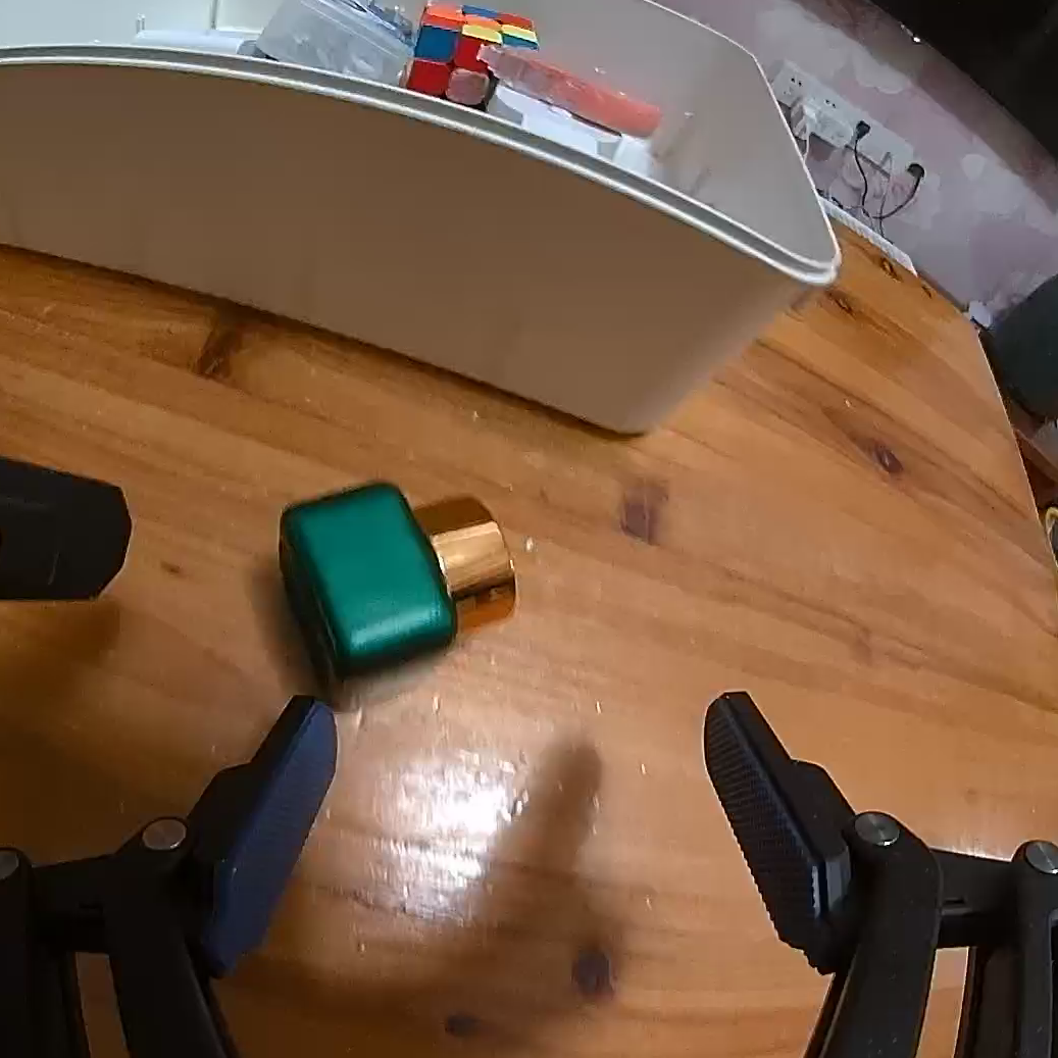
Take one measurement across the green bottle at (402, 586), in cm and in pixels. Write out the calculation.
Physical size ≈ 3.4 cm
Opposite edges: (373, 484), (421, 654)
Apparent size = sqrt((421 - 373)^2 + (654 - 484)^2) = 177 px
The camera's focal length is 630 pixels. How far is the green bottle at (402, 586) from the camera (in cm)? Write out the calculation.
Depth = focal length * physical size / apparent size = 630 * 3.4 / 177 = 12.1 cm
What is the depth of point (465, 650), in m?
0.148
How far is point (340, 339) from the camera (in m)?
0.176
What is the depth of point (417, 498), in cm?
16.1
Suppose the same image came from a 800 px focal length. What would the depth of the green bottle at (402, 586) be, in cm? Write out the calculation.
Depth = focal length * physical size / apparent size = 800 * 3.4 / 177 = 15.4 cm
